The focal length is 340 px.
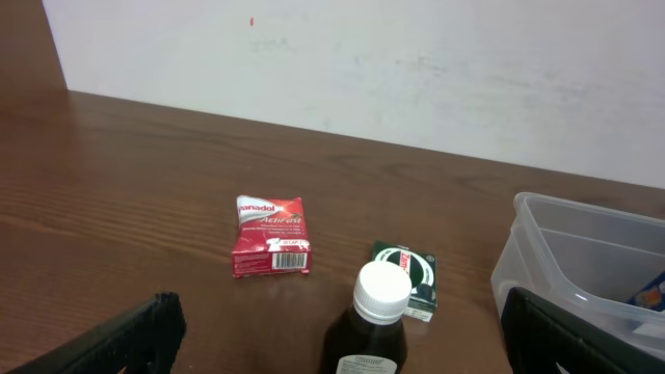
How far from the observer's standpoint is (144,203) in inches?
15.11

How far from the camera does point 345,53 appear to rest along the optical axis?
533 mm

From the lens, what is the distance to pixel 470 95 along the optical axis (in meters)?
0.546

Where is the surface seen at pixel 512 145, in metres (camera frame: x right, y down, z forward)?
(0.309, -0.073, 0.586)

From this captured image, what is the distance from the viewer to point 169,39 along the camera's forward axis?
55.3 centimetres

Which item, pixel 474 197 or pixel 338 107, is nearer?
pixel 474 197

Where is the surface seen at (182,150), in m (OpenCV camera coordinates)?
(-0.227, -0.056, 0.499)

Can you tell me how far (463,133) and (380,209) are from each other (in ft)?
0.823

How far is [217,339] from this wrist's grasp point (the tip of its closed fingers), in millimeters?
203

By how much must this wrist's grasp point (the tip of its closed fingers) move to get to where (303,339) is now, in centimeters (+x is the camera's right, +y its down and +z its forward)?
(-2.4, 8.7, 17.2)

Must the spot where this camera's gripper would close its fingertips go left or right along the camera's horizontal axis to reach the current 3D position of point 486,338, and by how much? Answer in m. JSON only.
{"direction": "right", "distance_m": 0.132}

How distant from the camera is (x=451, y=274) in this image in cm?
35.1

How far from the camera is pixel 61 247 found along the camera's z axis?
31.2 cm

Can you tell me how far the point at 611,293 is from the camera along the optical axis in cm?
35.2

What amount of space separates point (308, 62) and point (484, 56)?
27.5cm

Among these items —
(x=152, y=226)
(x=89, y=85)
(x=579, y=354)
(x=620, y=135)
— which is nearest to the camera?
(x=579, y=354)

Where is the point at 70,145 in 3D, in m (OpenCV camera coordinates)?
(-0.372, -0.059, 0.468)

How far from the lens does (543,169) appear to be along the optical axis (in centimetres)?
60.6

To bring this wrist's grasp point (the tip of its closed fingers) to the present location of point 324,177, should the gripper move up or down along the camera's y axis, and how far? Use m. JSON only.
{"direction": "up", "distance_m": 0.049}

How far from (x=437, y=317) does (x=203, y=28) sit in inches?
21.04

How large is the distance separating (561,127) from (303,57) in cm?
44.2

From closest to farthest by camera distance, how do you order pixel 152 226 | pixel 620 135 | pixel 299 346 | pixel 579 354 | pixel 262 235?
pixel 579 354
pixel 299 346
pixel 262 235
pixel 152 226
pixel 620 135

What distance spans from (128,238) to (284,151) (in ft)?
0.866

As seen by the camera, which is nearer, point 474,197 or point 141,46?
point 474,197

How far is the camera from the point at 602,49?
1.607 feet

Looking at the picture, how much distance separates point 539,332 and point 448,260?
30.4 cm

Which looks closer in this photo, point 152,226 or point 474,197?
point 152,226
